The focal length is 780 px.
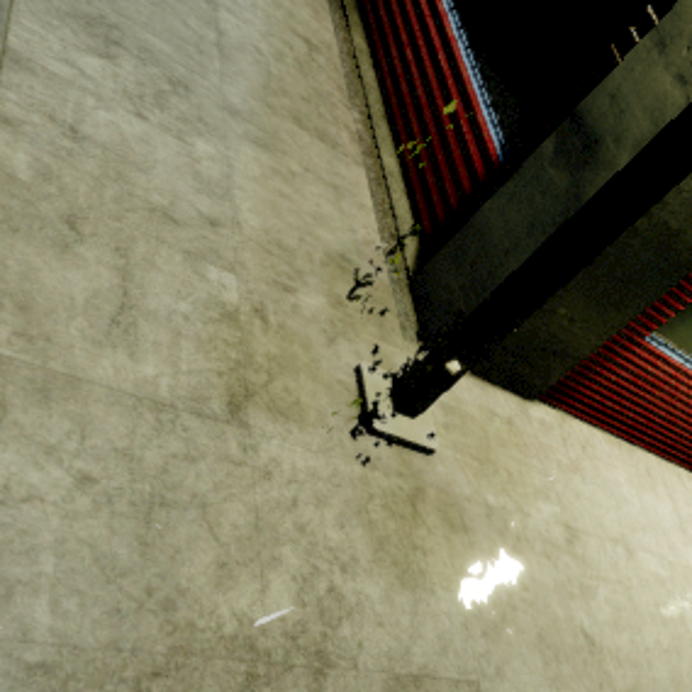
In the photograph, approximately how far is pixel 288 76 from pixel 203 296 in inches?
122

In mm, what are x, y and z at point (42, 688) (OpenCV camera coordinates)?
(-1011, 1177, 2744)

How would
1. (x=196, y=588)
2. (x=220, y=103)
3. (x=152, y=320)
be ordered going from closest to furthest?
(x=196, y=588)
(x=152, y=320)
(x=220, y=103)

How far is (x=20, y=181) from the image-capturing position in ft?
14.3

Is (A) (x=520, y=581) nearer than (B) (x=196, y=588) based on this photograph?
No

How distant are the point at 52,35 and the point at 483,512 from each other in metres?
3.71

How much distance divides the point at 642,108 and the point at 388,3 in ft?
15.4

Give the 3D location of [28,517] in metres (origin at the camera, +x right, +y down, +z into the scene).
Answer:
(-1.15, 0.67, 3.16)

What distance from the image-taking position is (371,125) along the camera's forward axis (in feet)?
26.0

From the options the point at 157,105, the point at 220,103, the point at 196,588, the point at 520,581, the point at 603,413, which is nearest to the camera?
the point at 196,588

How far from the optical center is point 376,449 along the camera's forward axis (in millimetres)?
4625

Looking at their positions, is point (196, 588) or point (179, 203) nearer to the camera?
point (196, 588)

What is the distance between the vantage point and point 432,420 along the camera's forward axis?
16.5ft

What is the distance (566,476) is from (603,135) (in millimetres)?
2420

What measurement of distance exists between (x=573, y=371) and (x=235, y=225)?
2846mm

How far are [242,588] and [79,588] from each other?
0.67m

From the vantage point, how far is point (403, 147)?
720 centimetres

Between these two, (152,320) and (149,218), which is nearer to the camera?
(152,320)

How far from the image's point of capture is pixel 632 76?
5110 millimetres

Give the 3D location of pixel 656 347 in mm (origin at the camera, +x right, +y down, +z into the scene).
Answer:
(2552, -2, 6169)

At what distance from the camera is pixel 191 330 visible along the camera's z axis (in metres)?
4.38

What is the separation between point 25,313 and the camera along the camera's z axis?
3830 mm

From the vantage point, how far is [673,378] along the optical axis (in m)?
6.50
